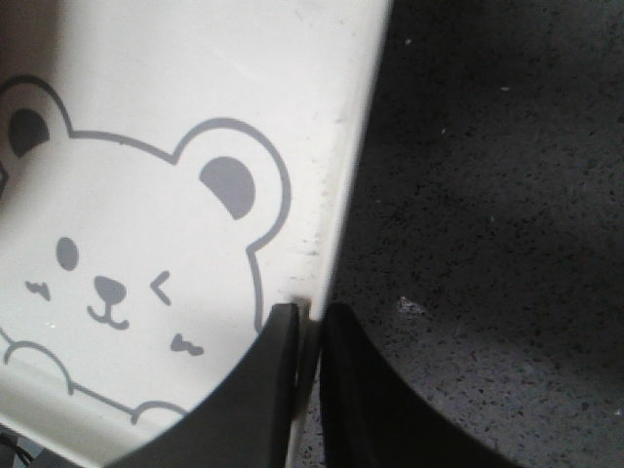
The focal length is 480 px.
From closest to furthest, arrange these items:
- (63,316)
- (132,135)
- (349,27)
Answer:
(349,27)
(132,135)
(63,316)

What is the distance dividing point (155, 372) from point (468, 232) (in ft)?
0.426

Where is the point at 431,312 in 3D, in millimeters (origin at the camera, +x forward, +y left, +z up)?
(212, -53, -42)

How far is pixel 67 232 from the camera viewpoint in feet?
0.477

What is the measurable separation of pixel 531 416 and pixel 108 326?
173 mm

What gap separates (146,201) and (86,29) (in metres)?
0.047

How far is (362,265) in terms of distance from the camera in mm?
219

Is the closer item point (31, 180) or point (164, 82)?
point (164, 82)

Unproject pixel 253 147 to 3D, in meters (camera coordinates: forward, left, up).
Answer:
(0.119, 0.014, 0.017)

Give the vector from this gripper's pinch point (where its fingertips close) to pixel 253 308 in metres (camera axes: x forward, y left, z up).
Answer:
(0.008, 0.016, 0.005)

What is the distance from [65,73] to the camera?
0.132 meters

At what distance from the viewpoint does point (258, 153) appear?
118mm

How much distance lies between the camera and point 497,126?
19.9 centimetres

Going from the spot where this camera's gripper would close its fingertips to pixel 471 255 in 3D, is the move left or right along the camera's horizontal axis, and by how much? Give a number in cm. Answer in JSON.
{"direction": "right", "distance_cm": 6.6}

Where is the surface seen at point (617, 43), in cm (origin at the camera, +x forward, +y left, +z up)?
(18.7, -11.8, 6.7)

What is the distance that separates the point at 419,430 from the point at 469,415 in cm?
16.5

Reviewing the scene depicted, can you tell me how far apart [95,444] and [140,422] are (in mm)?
15

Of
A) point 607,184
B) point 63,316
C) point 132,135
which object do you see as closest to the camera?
point 132,135

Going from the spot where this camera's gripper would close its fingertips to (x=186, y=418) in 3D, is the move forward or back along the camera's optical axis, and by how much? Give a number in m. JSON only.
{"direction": "back", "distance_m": 0.050}

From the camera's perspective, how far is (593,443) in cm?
19.7

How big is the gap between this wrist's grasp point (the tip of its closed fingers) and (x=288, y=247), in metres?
0.023

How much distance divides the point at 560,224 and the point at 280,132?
0.137 meters

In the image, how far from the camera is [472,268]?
201 millimetres

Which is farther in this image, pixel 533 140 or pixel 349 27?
pixel 533 140

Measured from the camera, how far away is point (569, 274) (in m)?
0.197

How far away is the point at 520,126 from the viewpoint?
0.645ft
